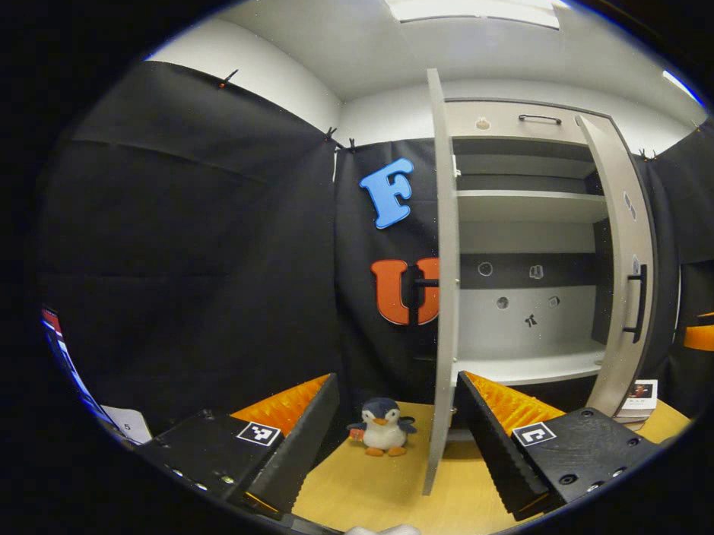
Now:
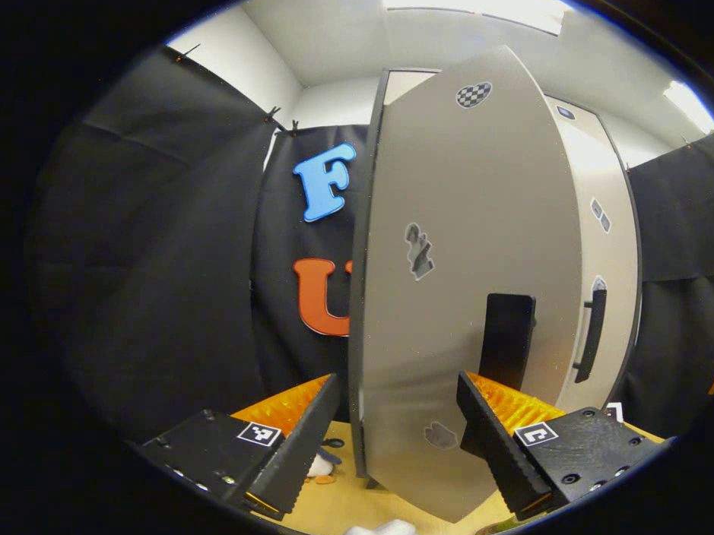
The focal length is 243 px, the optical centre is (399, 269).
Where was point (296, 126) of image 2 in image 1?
[353, 143]
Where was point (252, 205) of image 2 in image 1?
[329, 217]
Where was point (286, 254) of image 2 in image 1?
[363, 258]
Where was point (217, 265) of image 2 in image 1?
[305, 269]
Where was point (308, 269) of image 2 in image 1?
[383, 269]
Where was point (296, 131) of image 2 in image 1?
[354, 148]
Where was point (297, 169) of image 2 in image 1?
[363, 183]
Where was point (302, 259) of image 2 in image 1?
[378, 261]
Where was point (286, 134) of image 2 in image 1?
[345, 151]
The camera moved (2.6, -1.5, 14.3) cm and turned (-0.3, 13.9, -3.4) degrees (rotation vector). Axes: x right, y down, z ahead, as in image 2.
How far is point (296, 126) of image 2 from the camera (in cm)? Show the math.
Match in image 1: (353, 143)
Lens distortion: too large to triangulate
Estimated depth ≈ 88.9 cm
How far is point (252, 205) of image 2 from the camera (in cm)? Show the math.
Match in image 1: (329, 217)
Lens distortion: too large to triangulate
Estimated depth ≈ 75.8 cm
